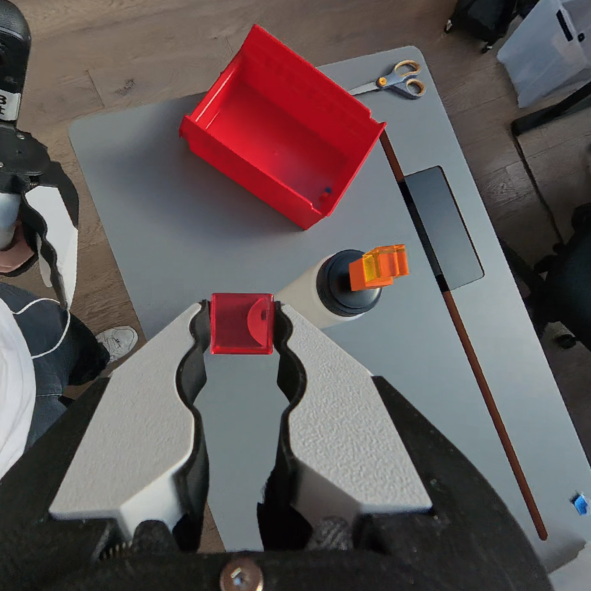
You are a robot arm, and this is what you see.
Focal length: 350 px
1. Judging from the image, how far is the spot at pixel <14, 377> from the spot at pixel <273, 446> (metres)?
0.42
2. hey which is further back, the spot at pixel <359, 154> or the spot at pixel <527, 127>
spot at pixel <527, 127>
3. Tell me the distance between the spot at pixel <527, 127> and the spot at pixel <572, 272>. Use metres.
1.07
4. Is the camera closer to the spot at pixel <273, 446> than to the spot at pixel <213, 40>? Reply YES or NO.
YES
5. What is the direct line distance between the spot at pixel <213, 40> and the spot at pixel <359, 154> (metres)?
1.30
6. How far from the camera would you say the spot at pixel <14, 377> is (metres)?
0.42
